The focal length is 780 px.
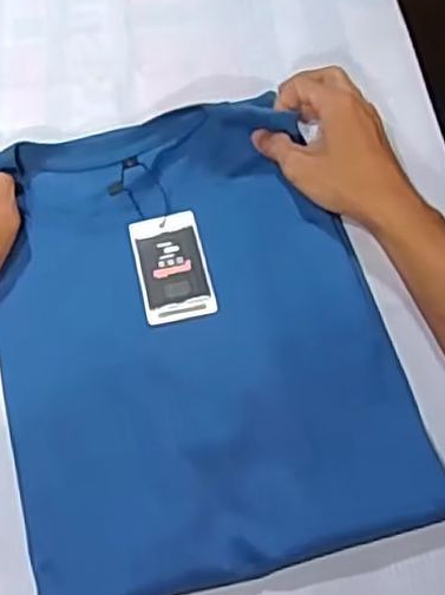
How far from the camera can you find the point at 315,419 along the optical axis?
52.6 centimetres

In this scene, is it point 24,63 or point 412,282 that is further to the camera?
point 24,63

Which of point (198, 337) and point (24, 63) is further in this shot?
point (24, 63)

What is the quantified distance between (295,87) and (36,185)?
216mm

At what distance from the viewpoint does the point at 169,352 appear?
55.1 centimetres

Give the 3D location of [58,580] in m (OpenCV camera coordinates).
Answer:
(-0.099, 0.164, 0.485)

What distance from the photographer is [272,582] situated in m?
0.509

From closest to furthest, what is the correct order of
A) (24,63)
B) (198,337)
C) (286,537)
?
(286,537) < (198,337) < (24,63)

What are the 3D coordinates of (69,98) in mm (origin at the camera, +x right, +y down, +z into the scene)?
(-134, -174, 658)

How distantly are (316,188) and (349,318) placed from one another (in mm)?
93

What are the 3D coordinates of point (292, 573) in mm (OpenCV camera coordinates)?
(39, 162, 512)

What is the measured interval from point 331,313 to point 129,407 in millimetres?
151

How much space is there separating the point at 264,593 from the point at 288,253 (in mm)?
219

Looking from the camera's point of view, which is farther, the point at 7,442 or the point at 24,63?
the point at 24,63

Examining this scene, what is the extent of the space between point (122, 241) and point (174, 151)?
8.4cm

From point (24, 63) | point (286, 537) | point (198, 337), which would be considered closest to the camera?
point (286, 537)

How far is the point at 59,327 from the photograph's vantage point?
1.828 feet

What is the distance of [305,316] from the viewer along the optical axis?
555 millimetres

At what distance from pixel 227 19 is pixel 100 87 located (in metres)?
0.133

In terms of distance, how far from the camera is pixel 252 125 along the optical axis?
23.57 inches

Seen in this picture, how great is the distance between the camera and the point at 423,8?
2049mm

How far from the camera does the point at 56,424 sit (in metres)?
0.531

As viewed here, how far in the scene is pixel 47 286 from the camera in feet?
1.868
